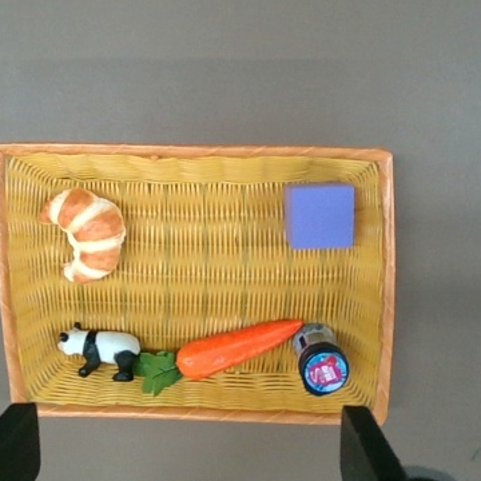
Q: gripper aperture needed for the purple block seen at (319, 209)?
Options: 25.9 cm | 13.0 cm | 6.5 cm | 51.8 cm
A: 6.5 cm
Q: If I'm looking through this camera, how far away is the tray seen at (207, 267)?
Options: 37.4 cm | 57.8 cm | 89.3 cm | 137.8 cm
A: 57.8 cm
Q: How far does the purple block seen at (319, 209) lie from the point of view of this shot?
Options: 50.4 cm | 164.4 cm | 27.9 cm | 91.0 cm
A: 50.4 cm
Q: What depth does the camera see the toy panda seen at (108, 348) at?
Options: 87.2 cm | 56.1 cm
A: 56.1 cm
